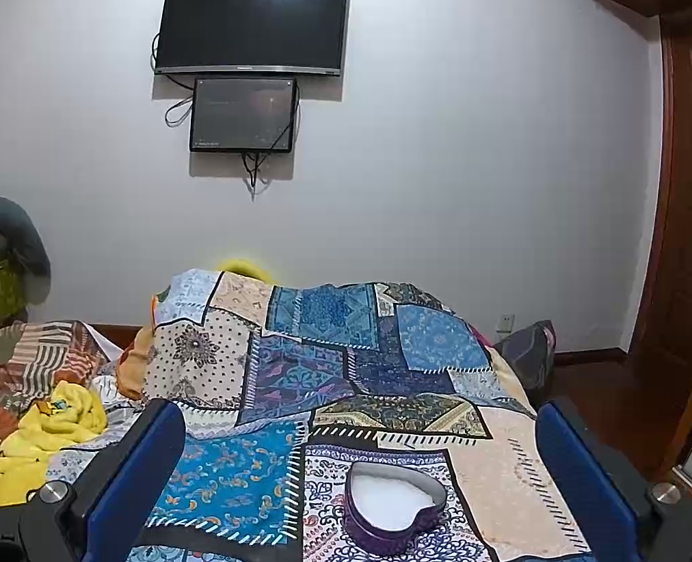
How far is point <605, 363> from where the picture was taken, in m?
2.030 meters

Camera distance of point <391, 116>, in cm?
160.1 centimeters

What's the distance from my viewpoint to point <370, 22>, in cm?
148.7 centimeters

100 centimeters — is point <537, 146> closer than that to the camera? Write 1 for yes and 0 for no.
0

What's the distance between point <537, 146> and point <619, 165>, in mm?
553 millimeters

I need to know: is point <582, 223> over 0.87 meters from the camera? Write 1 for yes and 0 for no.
1

